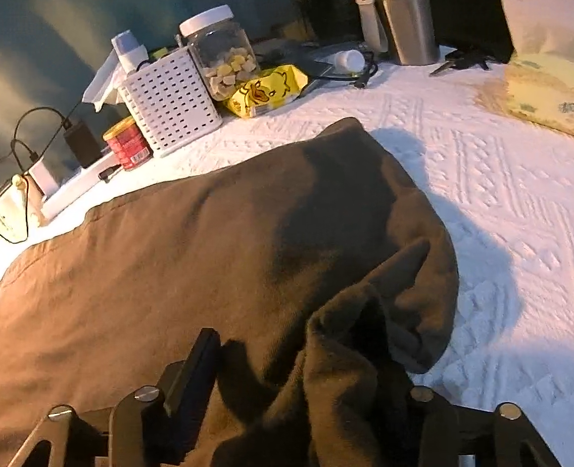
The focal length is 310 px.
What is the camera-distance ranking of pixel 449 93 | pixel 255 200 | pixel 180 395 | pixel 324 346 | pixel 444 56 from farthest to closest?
pixel 444 56
pixel 449 93
pixel 255 200
pixel 324 346
pixel 180 395

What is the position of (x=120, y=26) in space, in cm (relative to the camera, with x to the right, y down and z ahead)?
(-23.9, -30.5, 33.1)

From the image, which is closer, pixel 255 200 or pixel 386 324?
pixel 386 324

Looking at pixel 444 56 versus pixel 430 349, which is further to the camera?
pixel 444 56

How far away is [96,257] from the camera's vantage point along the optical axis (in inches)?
8.35

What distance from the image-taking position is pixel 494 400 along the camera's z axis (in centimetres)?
9.1

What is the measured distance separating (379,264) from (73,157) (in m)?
0.516

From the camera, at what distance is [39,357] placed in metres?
0.173

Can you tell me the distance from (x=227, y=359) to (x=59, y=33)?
502 mm

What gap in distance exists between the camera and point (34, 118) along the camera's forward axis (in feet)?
1.182

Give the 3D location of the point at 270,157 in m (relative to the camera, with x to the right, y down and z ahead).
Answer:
(-0.012, -0.054, 0.215)

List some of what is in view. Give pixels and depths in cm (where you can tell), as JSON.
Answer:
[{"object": "steel tumbler", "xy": [403, 8], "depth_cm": 31.7}, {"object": "perforated white basket", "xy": [171, 104], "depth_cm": 36.5}, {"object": "tissue box", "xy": [570, 89]}]

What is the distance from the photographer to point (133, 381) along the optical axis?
0.137m

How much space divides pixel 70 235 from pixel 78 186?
0.706 feet

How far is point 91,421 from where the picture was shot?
0.213 ft

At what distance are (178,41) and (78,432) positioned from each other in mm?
430

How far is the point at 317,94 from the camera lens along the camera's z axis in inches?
14.58

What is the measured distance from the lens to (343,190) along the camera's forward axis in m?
0.182
